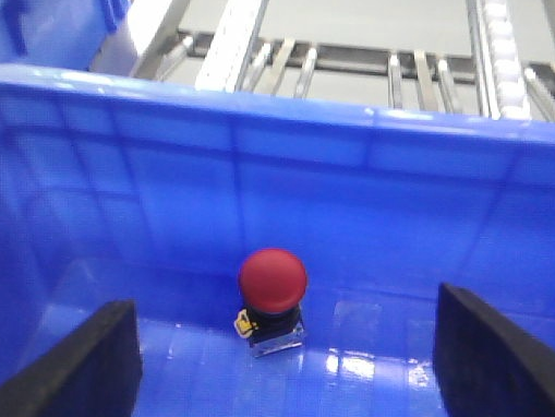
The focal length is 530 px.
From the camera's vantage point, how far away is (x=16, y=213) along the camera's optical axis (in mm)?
320

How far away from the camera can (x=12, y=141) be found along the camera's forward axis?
11.68 inches

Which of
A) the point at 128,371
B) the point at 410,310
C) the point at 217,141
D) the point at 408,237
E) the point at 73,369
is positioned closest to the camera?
the point at 73,369

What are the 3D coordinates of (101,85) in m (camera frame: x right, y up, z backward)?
(-0.087, 0.061, -0.266)

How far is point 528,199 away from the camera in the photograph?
0.27 meters

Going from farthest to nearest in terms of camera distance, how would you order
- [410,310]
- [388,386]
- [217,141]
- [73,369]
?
1. [410,310]
2. [388,386]
3. [217,141]
4. [73,369]

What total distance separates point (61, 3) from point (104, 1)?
8.3cm

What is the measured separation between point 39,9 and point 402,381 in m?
0.38

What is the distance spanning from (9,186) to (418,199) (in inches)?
9.00

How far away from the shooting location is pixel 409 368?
1.107ft

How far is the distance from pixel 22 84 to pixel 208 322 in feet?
0.60

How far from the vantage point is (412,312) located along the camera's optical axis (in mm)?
358

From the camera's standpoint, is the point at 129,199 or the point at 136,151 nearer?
the point at 136,151

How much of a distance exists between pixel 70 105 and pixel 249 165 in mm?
96

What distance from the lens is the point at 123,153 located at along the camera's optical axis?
0.966 ft

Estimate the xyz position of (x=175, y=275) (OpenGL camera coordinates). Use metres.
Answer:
(-0.072, -0.047, -0.378)

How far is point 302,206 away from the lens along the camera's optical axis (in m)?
0.30

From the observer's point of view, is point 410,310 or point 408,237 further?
point 410,310

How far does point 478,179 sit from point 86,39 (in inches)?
15.76

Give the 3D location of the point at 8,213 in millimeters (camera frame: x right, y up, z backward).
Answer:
(-155, -3, -312)

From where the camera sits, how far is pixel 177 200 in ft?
1.05

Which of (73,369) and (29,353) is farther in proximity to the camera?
(29,353)

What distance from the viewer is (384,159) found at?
0.26m
